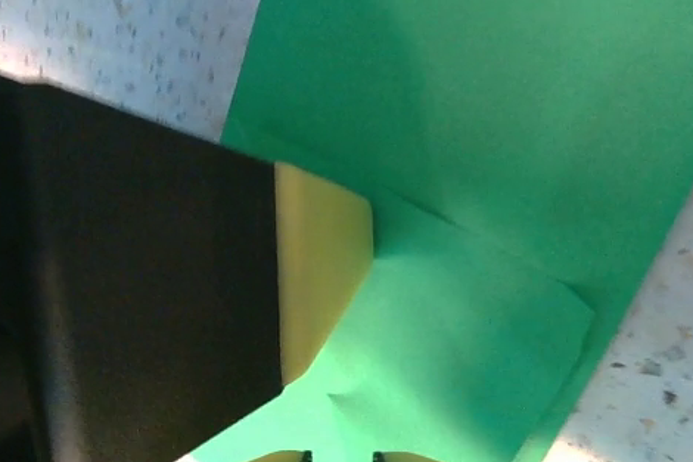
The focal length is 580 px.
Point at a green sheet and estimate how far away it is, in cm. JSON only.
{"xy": [524, 76], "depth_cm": 10.4}
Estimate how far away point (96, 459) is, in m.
0.076
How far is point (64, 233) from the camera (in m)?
0.067
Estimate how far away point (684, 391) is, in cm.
9.8
